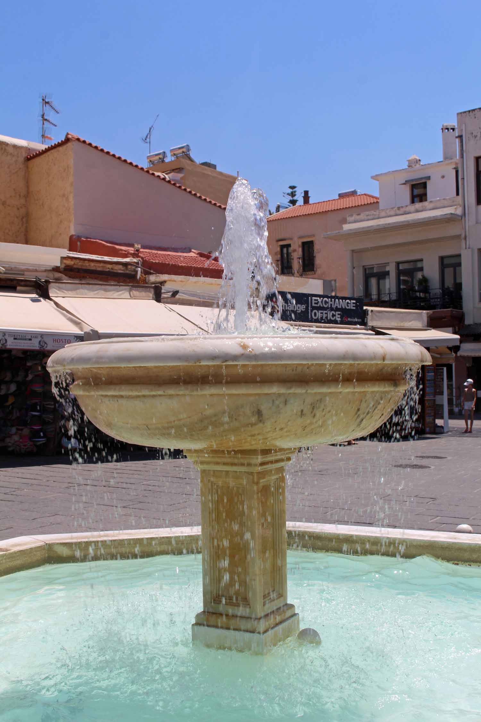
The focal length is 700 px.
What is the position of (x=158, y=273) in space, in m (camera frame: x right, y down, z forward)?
(-1.83, -1.95, 15.66)

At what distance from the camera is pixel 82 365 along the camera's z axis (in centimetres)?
243

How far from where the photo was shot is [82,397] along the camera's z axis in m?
2.67

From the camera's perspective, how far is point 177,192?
18859 mm

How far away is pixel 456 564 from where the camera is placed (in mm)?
4164

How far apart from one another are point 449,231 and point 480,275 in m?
2.32

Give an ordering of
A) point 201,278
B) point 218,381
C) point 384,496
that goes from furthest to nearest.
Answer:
1. point 201,278
2. point 384,496
3. point 218,381

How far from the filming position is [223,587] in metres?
2.85

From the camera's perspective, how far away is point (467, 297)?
1120 inches

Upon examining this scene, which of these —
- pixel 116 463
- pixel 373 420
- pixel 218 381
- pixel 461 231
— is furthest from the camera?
pixel 461 231

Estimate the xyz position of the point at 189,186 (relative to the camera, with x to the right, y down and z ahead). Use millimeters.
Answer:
(-1646, -5599, 22484)

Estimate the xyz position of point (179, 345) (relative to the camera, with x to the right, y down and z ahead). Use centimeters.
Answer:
(-20, -5, 226)

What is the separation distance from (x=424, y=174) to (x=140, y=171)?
17.8 m

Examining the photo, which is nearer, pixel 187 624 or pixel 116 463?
pixel 187 624

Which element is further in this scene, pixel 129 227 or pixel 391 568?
pixel 129 227

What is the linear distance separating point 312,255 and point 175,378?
3405cm

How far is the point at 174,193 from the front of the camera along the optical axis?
18766 millimetres

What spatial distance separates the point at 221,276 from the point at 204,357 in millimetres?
15184

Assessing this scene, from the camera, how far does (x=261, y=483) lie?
2822mm

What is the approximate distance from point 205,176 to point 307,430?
2155 centimetres

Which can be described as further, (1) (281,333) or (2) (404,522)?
(2) (404,522)

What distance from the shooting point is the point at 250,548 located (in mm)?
2791

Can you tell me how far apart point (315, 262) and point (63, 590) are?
107 ft
